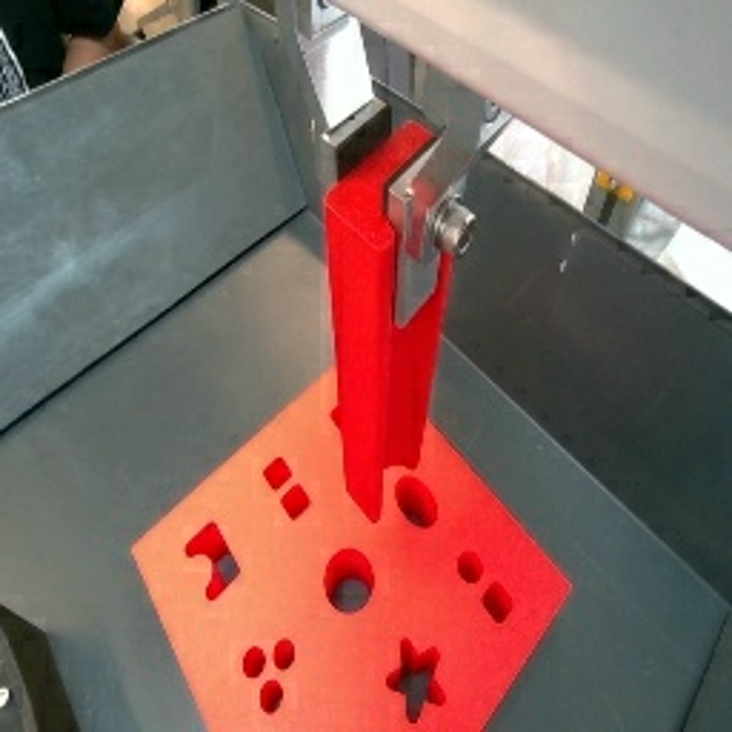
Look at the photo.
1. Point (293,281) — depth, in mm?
About 529mm from the camera.
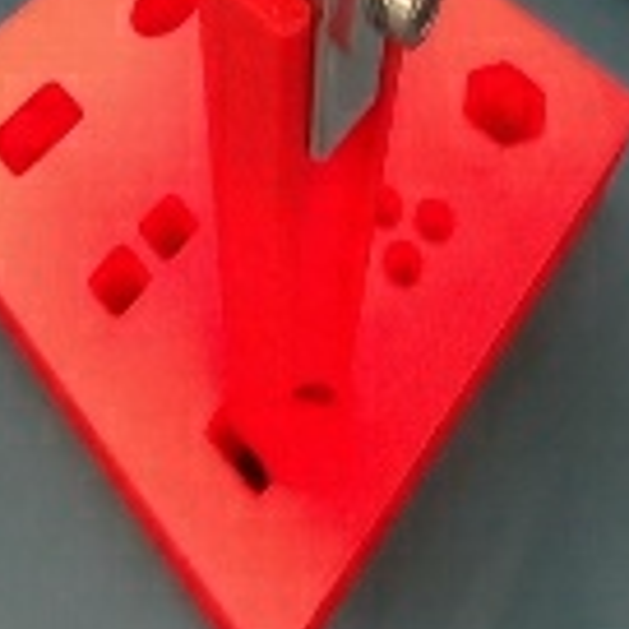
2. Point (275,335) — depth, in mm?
About 182mm from the camera.
